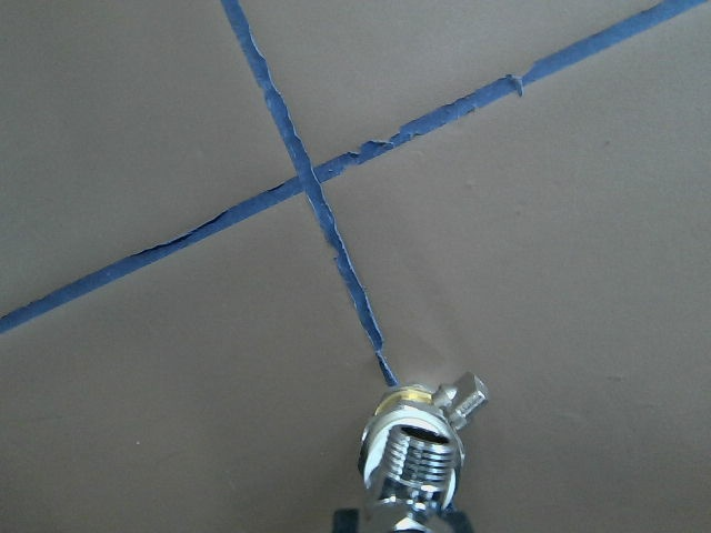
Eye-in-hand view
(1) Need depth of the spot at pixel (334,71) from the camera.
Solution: 29.6 centimetres.
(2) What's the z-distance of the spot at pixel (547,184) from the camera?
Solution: 27.6 centimetres.
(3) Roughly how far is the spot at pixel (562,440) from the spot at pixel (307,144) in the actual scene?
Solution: 21.3 centimetres.
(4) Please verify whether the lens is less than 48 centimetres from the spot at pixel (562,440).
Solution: Yep.
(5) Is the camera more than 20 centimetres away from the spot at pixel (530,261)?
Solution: Yep.
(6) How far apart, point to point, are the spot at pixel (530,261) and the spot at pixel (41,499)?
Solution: 32.2 centimetres.
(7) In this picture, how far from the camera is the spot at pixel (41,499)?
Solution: 31.2 centimetres.
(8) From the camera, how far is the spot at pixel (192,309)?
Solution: 30.3 centimetres.
